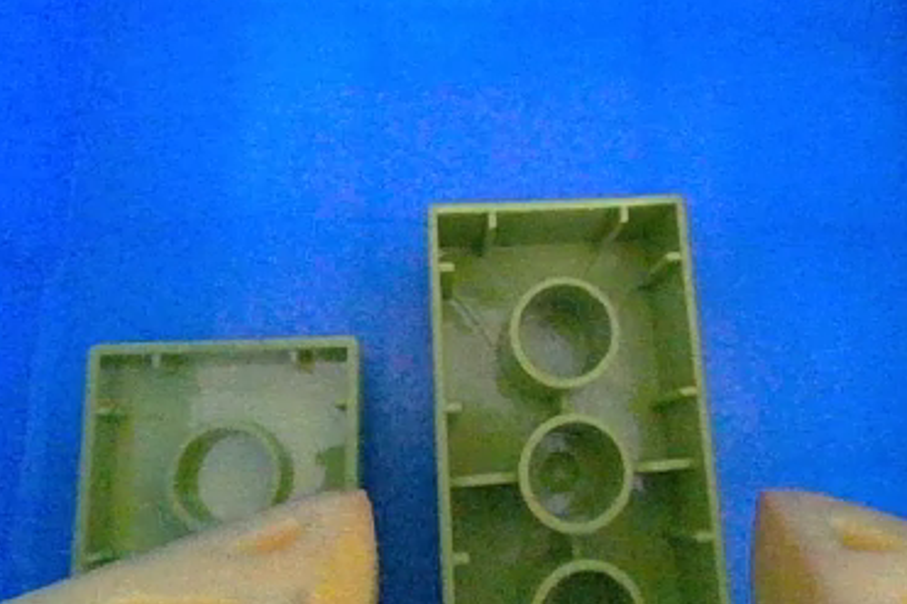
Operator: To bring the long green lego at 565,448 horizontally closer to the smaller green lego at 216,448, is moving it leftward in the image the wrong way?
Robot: no
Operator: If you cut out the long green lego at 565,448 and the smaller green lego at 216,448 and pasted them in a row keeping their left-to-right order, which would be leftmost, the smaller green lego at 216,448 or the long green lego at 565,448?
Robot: the smaller green lego
